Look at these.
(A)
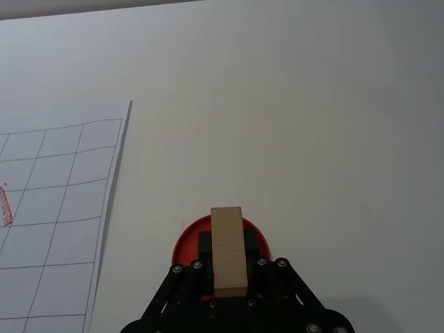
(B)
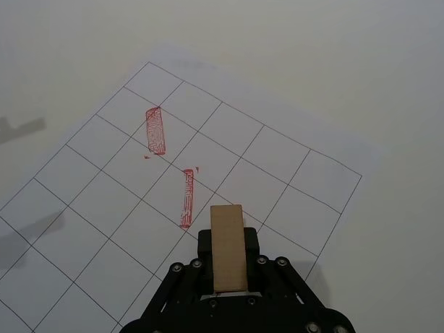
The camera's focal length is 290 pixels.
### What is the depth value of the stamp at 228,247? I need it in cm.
15.0

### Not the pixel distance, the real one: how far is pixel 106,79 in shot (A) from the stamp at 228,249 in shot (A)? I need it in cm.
23.4

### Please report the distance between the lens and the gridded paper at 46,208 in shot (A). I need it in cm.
22.6

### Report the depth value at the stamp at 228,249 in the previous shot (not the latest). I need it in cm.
15.1

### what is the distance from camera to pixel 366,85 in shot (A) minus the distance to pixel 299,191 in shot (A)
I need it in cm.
4.2

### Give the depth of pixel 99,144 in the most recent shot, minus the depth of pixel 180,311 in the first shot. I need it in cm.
9.9

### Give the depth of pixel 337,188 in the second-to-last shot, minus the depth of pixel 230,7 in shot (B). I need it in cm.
-3.9

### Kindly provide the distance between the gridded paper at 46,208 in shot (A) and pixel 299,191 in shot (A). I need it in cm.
20.0

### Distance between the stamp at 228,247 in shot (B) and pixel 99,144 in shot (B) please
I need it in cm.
12.5

